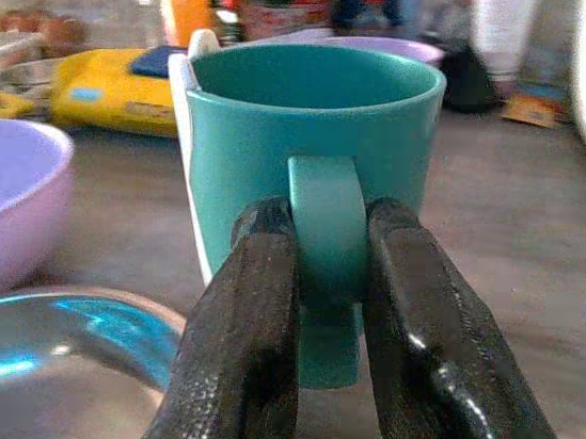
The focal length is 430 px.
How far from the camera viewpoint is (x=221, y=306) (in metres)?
0.06

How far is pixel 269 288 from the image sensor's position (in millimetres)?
64

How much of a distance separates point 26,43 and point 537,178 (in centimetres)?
57.0

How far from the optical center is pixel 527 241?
22.1 cm

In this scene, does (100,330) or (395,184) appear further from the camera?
(100,330)

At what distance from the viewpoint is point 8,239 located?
0.18 m

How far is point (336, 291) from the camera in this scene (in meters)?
0.08

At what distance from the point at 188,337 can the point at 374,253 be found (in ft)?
0.11

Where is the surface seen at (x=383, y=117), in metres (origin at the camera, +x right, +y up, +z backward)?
(0.021, 0.023, -0.096)

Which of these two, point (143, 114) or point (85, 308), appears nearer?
point (85, 308)

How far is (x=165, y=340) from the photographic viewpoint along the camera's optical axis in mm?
154

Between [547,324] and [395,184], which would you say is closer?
[395,184]

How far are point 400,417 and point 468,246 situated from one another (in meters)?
0.17

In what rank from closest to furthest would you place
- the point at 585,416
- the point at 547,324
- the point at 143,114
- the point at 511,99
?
the point at 585,416 < the point at 547,324 < the point at 143,114 < the point at 511,99

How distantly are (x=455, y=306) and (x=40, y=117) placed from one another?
38.1cm

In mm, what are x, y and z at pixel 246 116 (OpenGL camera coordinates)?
(-11, 23, -97)

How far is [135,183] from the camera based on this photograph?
0.884ft

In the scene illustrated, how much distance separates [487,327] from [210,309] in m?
0.04

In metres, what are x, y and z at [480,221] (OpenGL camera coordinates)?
(0.105, -0.001, -0.238)

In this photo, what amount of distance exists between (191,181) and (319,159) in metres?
0.05

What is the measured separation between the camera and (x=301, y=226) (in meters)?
0.08

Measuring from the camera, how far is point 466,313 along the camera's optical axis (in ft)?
0.20

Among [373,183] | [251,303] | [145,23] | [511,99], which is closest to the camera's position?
[251,303]
